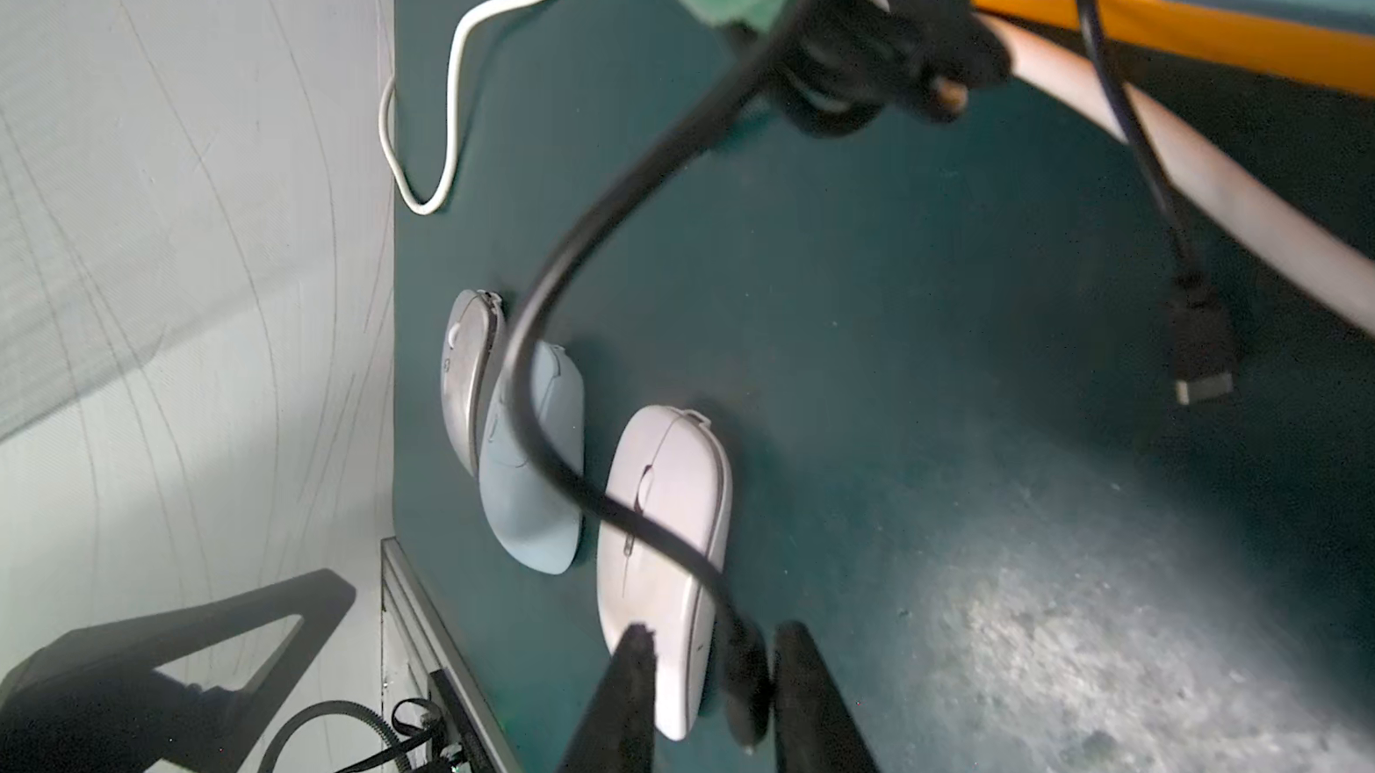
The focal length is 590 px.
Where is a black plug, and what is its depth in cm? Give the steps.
Location: (1202, 332)
Endpoints: (1189, 272), (1210, 398)
Size in pixels = √((1210 − 1189)² + (398 − 272)²) = 128 px
True size ≈ 2.2 cm
Distance = focal length × true size / size in pixels = 590 × 2.2 / 128 = 10.1 cm
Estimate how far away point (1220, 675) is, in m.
0.105
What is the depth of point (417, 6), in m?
0.500
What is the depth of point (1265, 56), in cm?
9.7
